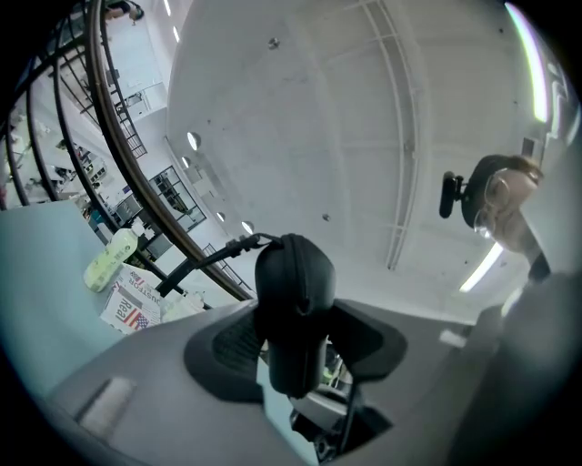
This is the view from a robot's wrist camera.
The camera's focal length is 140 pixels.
shallower of the surface at (283,174) and the surface at (396,165): the surface at (396,165)
the surface at (402,305) compared to the surface at (199,175), nearer: the surface at (402,305)
the surface at (402,305) to the surface at (337,226) straight line: 2.6 meters
range offset the surface at (372,285) behind the surface at (360,125): 1.3 meters
the surface at (396,165) to the surface at (360,125) straight line: 0.9 meters
the surface at (337,226) range from camera: 3.7 meters
the surface at (372,285) / the surface at (283,174) distance: 3.8 meters
